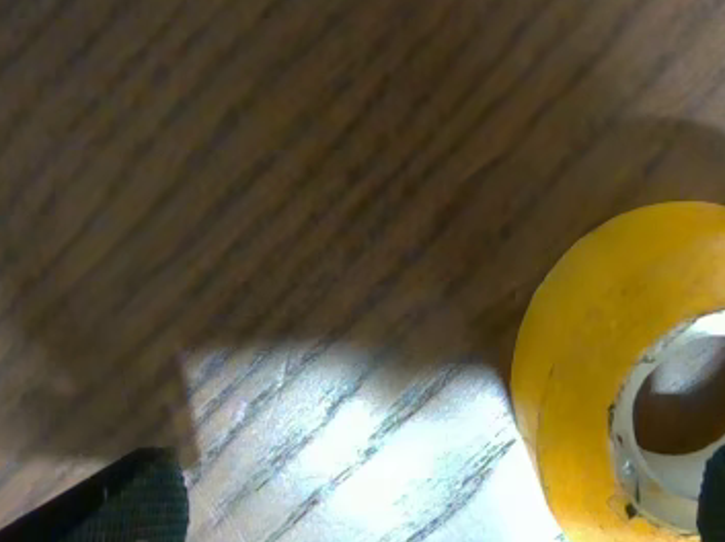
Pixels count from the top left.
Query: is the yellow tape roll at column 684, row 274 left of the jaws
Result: No.
